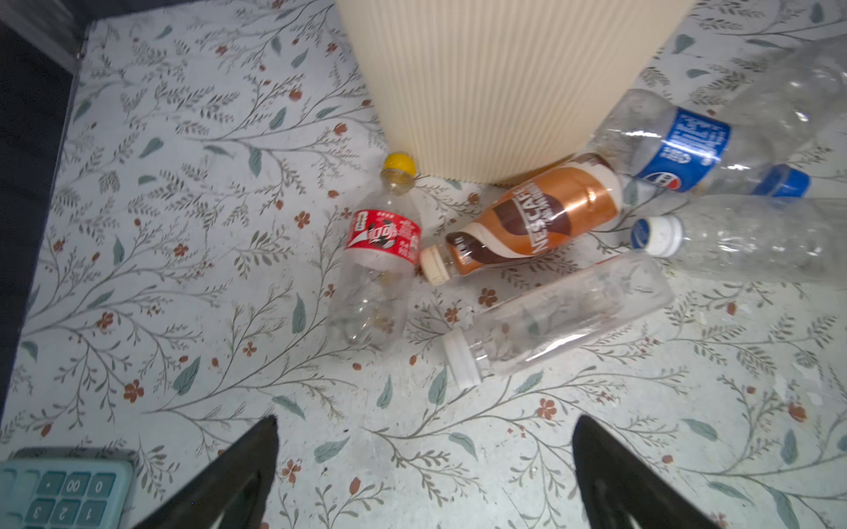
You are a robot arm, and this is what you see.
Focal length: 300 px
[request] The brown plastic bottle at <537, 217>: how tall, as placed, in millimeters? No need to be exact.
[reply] About 65 millimetres
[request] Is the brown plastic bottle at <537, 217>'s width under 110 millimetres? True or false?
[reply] True
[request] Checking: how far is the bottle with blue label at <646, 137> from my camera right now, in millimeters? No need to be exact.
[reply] About 242 millimetres
